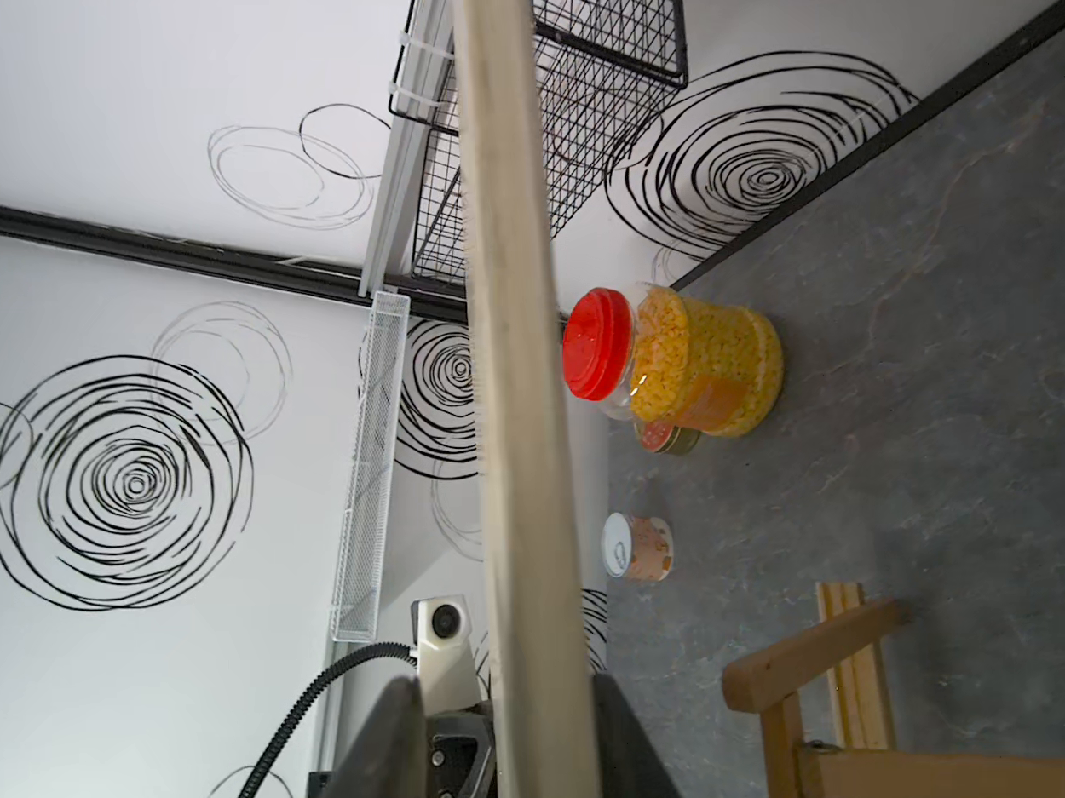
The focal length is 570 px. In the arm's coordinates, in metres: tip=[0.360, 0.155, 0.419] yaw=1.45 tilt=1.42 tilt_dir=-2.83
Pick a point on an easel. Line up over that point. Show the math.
Easel: pixel (870, 779)
Going straight down, the gripper lands: right of the image
Offset right in the image ≈ -0.132 m
Offset up in the image ≈ 0.007 m
Image right, in the arm's axes = (cos(yaw), sin(yaw)) = (cos(1.45), sin(1.45)) = (0.121, 0.993)
Image up, in the arm's axes = (-sin(yaw), cos(yaw)) = (-0.993, 0.121)
Move = offset right × image right + offset up × image up = -0.132 × (0.121, 0.993) + 0.007 × (-0.993, 0.121) = (-0.023, -0.130) m
Target = tip + move = (0.360, 0.155) + (-0.023, -0.130) = (0.337, 0.025) m
Length of the move = √((-0.023)² + (-0.130)²) = 0.132 m
Already lined up (within 0.02 m)? 0.132 ≥ 0.02, so no
